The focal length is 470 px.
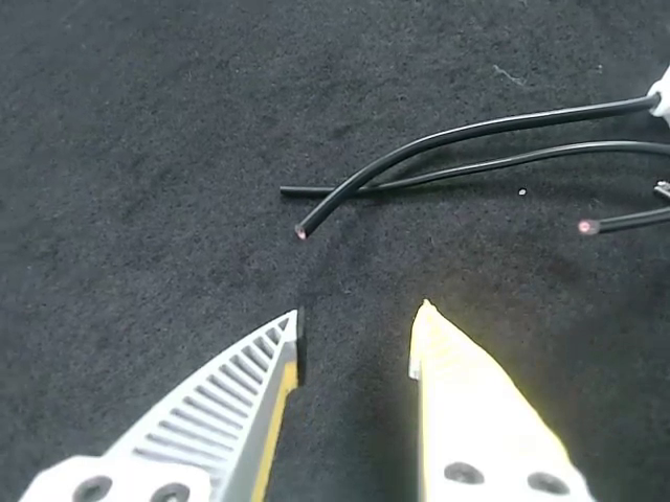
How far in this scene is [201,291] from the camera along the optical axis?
16.5 cm

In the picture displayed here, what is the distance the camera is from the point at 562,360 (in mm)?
148

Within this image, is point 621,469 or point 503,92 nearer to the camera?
point 621,469

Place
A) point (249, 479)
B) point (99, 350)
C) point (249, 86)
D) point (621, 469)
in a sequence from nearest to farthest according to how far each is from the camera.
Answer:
point (249, 479) → point (621, 469) → point (99, 350) → point (249, 86)

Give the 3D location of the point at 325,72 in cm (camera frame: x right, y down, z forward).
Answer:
(0.1, -6.7, 18.5)

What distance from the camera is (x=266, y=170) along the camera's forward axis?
0.18 meters

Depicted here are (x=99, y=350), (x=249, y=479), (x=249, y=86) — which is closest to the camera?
(x=249, y=479)

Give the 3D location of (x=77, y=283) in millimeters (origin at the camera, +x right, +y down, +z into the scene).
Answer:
(-87, 14, 170)

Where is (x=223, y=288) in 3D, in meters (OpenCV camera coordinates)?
(-0.035, 0.015, 0.164)

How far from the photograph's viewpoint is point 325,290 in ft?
0.53

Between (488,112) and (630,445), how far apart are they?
0.382ft

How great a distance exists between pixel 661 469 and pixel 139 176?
19.5 centimetres

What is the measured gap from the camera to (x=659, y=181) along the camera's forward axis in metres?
0.16

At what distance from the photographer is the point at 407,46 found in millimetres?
185

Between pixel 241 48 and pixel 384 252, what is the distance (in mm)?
102

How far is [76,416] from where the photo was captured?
0.16 meters

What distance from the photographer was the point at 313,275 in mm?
163

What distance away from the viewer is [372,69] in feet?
0.60

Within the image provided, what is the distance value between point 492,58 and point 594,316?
10.0cm

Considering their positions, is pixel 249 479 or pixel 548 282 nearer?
pixel 249 479

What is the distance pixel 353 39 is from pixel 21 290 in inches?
6.12

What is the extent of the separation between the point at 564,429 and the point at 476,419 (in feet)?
0.24

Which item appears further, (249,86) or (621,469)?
(249,86)
